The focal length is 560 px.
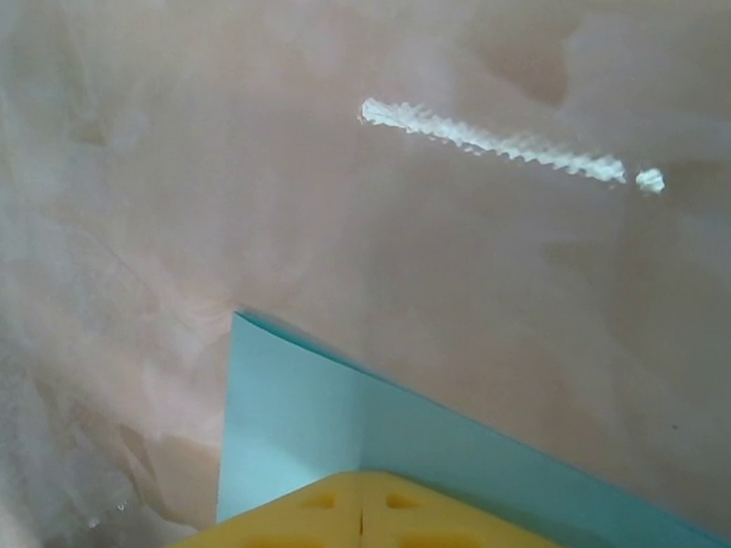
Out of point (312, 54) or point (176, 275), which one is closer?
point (312, 54)

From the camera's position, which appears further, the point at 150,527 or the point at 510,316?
the point at 150,527

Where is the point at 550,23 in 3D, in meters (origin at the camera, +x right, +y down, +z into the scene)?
(0.021, -0.028, 0.062)

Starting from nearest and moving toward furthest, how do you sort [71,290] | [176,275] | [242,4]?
[242,4] < [176,275] < [71,290]

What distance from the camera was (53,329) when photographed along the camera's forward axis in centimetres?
13.6

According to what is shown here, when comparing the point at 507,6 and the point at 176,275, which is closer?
the point at 507,6

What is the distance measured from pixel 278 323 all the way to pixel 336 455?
0.081 feet

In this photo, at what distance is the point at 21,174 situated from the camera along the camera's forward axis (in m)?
0.13

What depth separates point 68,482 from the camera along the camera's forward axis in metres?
0.15

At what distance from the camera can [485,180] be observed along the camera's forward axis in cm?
7.0

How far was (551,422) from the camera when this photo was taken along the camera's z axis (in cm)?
7.3

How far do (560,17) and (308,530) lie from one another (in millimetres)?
68

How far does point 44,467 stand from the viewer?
157mm

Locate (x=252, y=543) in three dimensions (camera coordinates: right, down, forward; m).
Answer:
(-0.014, 0.034, 0.069)

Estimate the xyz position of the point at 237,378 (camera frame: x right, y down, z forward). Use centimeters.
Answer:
(-2.4, 2.0, 10.3)

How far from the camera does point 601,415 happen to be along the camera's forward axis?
69mm

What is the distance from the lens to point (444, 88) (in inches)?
2.77

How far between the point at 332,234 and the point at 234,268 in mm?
22

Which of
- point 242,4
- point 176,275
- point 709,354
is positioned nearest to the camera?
point 709,354

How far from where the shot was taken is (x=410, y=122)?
74 mm

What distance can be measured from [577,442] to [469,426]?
1.5 centimetres

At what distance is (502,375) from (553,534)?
2.4cm
